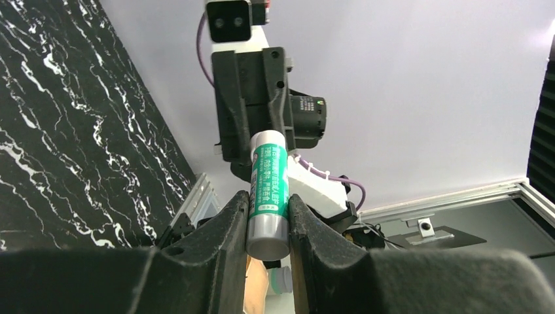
Q1. What would you say the width of the glue stick near (268, 224) is? Round it.
A1. 2 centimeters

Q2. Report the depth value at the glue stick near (268, 224). Round it.
A2. 12 centimeters

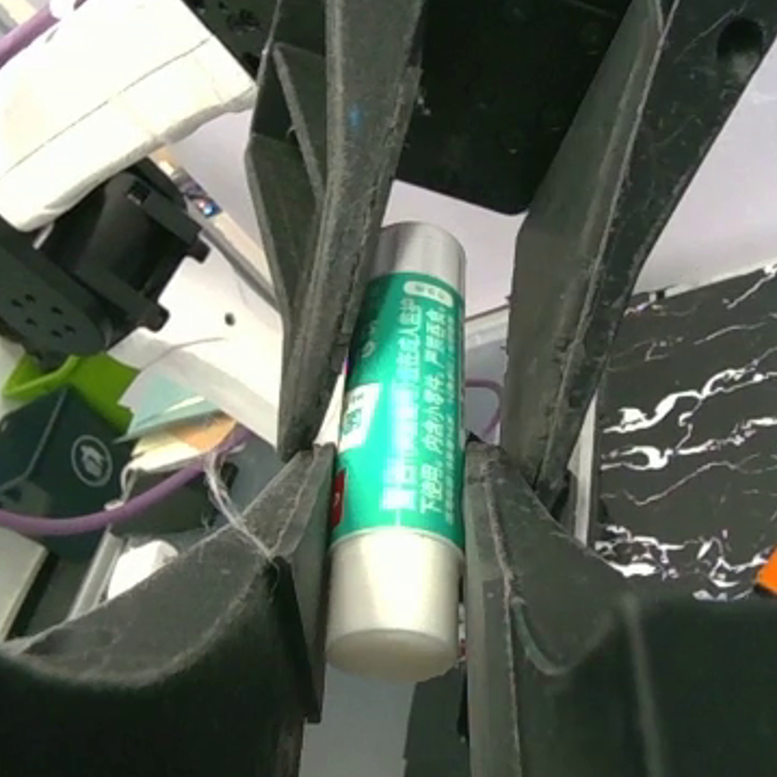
Q3. Report the depth value at the glue stick near (392, 546). Round it.
A3. 12 centimeters

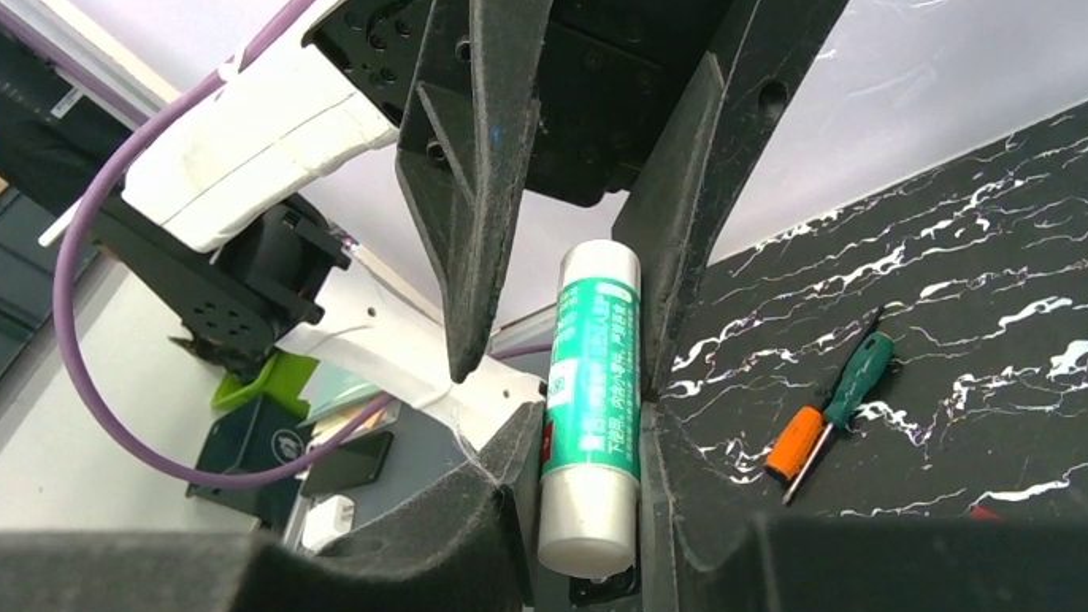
Q4. Report the depth value at the white cap near (587, 501). Round it.
A4. 12 centimeters

